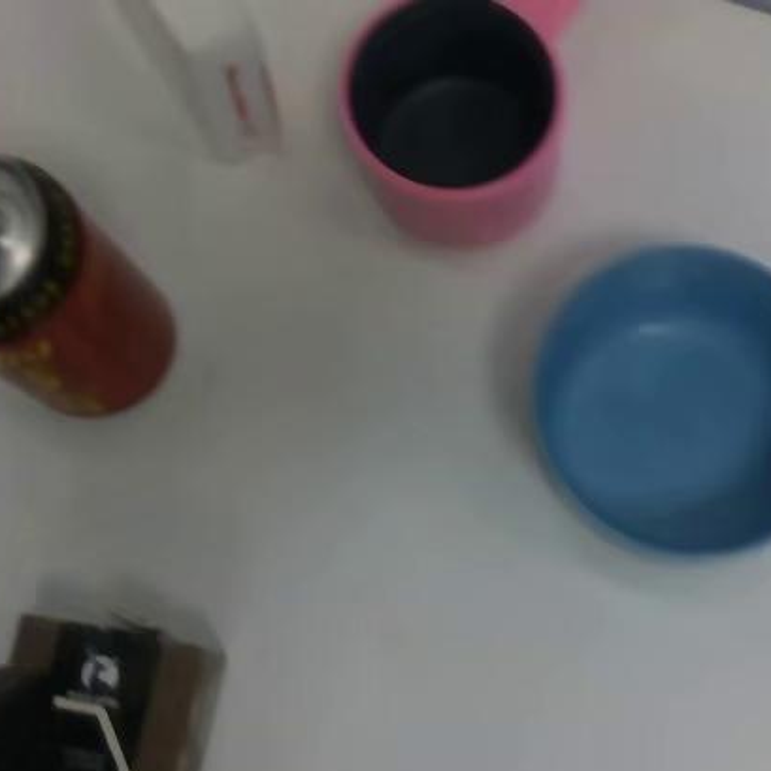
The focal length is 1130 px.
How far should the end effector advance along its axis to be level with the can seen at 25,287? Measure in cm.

Estimated 25.9cm.

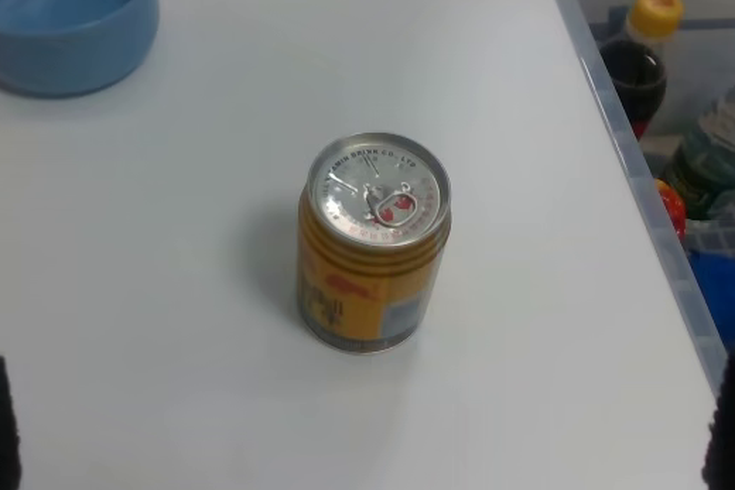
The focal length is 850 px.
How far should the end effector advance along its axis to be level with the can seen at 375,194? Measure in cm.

Estimated 22.4cm.

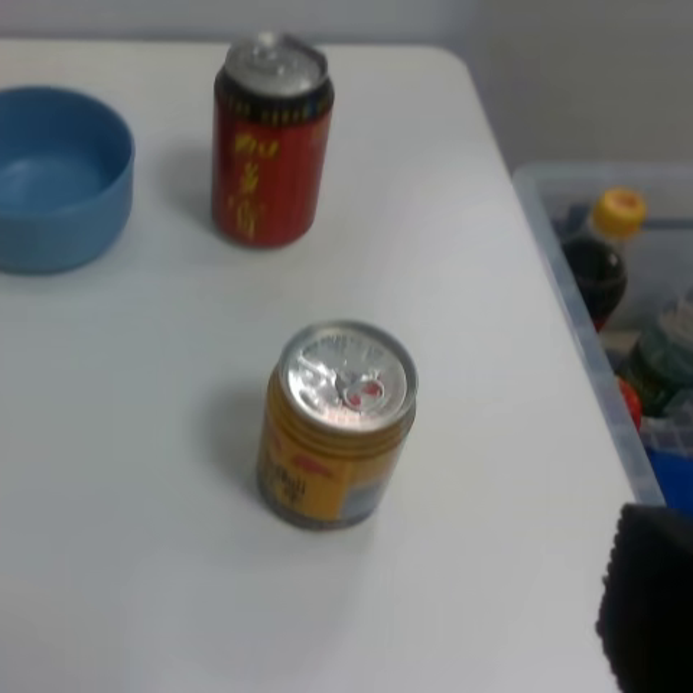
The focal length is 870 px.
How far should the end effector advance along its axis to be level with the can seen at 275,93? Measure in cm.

Estimated 36.8cm.

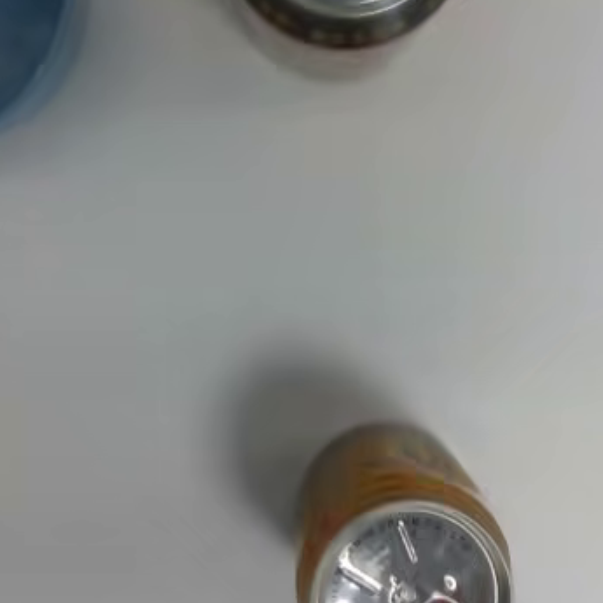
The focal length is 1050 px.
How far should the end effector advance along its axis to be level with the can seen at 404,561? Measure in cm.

Estimated 14.9cm.

